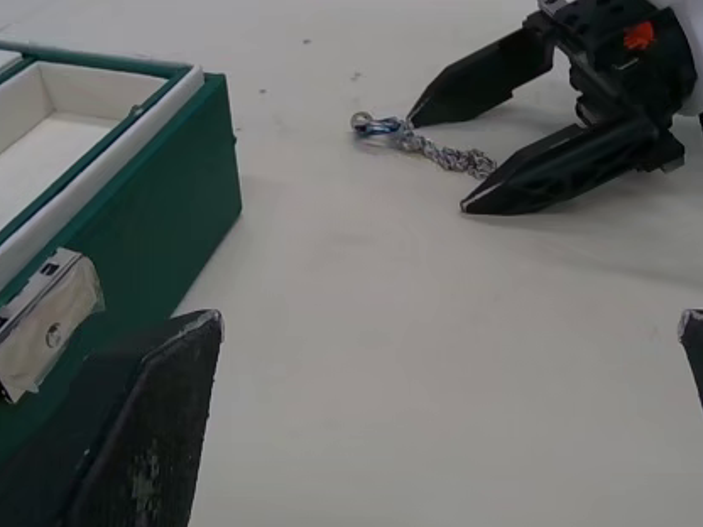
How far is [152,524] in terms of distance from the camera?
0.07 meters

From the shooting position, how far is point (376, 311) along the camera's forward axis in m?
0.22

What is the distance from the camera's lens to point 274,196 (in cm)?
26.9

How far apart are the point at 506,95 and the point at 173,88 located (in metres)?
0.17

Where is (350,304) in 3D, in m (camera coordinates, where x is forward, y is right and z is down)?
(0.220, 0.000, 0.014)

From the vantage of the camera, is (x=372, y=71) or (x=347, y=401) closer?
(x=347, y=401)

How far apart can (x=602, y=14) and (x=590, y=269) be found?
107 millimetres

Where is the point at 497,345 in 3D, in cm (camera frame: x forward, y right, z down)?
(20.4, 4.5, 2.6)

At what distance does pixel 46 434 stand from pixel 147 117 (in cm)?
14.4

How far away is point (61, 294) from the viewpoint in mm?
150

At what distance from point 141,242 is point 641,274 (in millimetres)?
166

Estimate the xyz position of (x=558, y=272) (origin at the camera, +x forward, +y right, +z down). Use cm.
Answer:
(22.9, 7.3, 0.3)

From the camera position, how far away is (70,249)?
0.16m

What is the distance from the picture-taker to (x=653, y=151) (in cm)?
24.9

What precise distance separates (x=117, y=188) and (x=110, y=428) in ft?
0.40

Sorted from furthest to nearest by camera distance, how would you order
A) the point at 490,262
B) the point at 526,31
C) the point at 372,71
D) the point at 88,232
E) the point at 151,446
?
1. the point at 372,71
2. the point at 526,31
3. the point at 490,262
4. the point at 88,232
5. the point at 151,446

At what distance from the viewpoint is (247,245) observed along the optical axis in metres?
0.25

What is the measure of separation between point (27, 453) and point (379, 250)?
18.3cm

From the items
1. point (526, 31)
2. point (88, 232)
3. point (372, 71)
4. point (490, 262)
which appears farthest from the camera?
point (372, 71)

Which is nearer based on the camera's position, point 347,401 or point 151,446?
point 151,446

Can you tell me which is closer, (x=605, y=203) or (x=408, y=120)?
(x=605, y=203)

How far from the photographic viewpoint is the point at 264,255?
240 mm

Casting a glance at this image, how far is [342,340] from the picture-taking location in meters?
0.21
